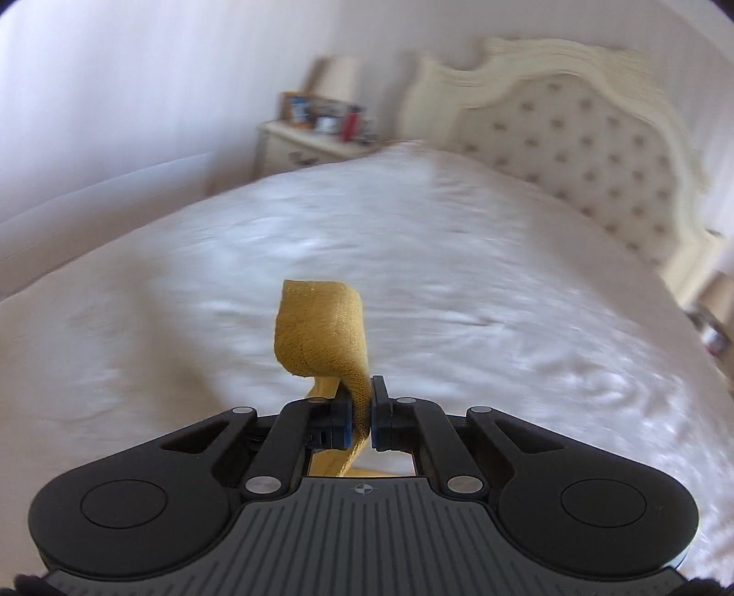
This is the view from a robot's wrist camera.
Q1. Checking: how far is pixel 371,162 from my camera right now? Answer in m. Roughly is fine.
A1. Close to 0.92 m.

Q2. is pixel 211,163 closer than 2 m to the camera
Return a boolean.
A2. True

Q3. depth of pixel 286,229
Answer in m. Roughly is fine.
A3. Close to 0.54 m.

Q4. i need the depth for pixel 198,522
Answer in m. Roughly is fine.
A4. 0.05 m from the camera.

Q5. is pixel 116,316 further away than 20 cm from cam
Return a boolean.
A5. True

